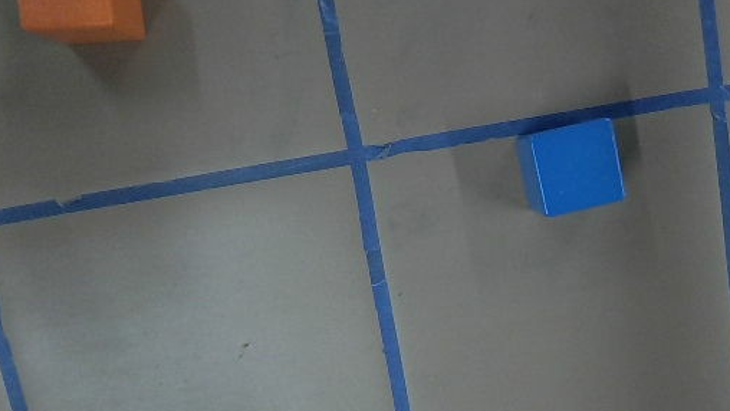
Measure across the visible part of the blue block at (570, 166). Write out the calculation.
True size ≈ 4.8 cm
Edge pixels: (562, 128), (580, 208)
Size in the image = √((580 - 562)² + (208 - 128)²) = 82 px
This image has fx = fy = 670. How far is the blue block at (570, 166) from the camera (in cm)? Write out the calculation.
Depth = focal length · true size / size in the image = 670 · 4.8 / 82 = 39.2 cm
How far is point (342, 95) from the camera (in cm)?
42.3
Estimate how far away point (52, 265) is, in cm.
42.6
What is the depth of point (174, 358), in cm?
44.0
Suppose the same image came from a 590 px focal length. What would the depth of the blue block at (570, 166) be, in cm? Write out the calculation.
Depth = focal length · true size / size in the image = 590 · 4.8 / 82 = 34.5 cm
